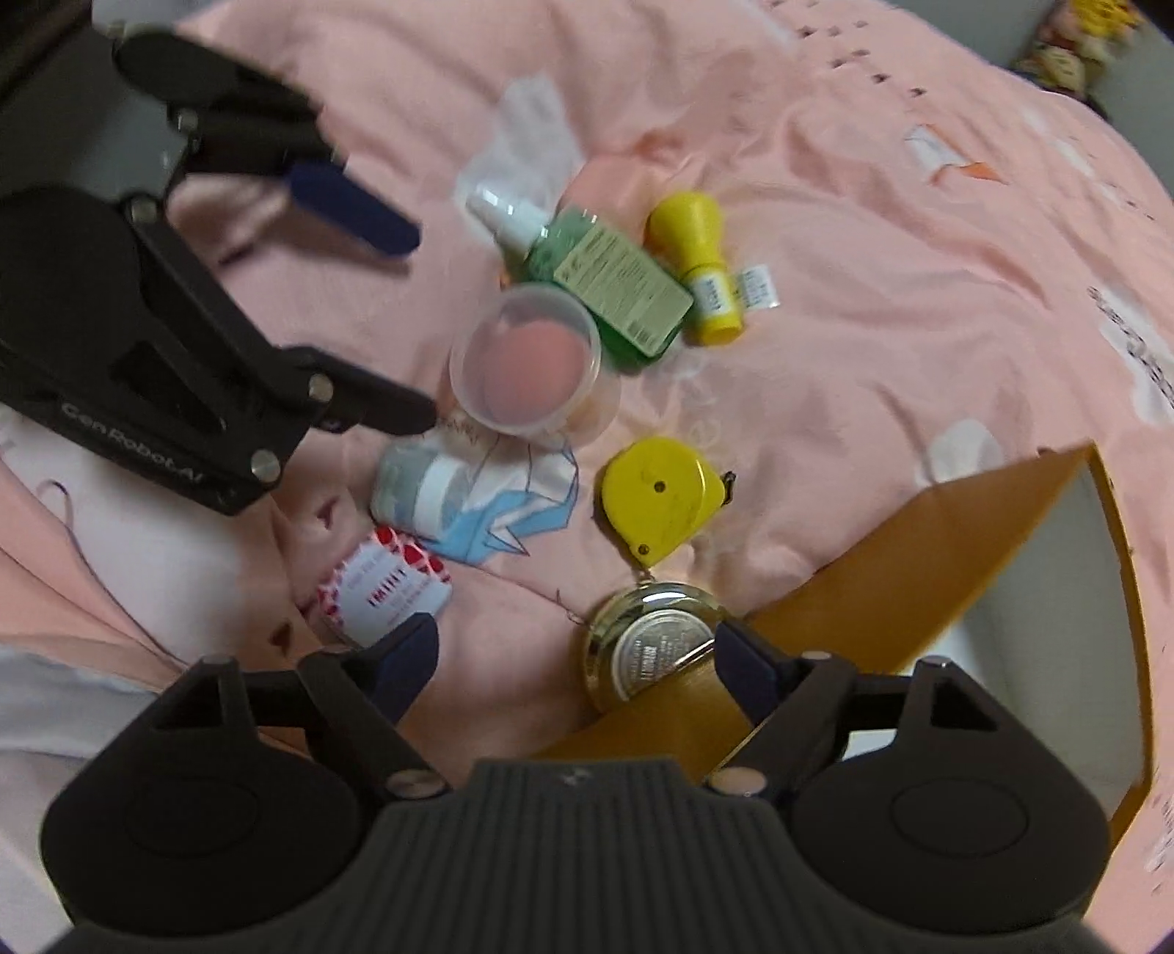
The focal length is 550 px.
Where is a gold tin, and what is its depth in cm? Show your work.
Location: (650, 630)
Endpoints: (584, 669), (711, 595)
Apparent size = √((711 − 584)² + (669 − 595)²) = 147 px
Physical size ≈ 6.5 cm
Distance from the camera = focal length × physical size / apparent size = 550 × 6.5 / 147 = 24.3 cm
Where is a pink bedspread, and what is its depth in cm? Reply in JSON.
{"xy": [960, 323], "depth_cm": 25.0}
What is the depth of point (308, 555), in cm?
21.1
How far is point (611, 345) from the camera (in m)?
0.250
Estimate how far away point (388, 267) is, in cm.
19.8
